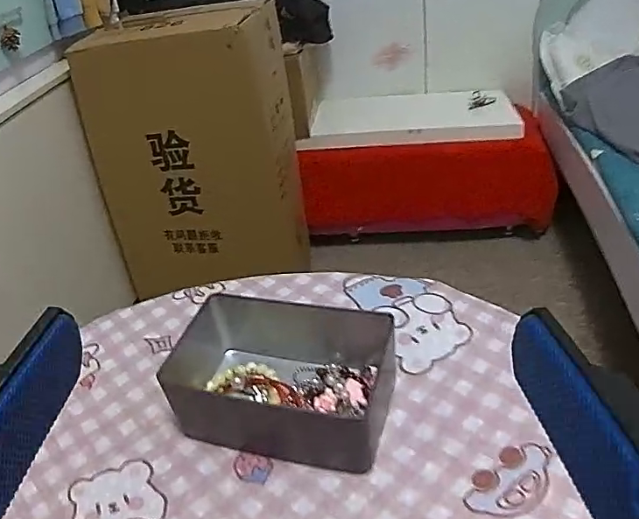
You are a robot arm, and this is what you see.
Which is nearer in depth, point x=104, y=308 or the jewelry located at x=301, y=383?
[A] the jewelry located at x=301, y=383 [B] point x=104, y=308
[A] the jewelry located at x=301, y=383
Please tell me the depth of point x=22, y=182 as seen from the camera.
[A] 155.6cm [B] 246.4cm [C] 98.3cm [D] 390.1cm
[C] 98.3cm
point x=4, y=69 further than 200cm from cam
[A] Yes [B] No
[B] No
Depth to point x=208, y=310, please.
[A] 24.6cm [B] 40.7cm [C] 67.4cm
[B] 40.7cm
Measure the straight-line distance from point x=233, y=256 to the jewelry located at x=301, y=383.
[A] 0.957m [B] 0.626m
[A] 0.957m
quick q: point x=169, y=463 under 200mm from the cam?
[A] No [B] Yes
[A] No
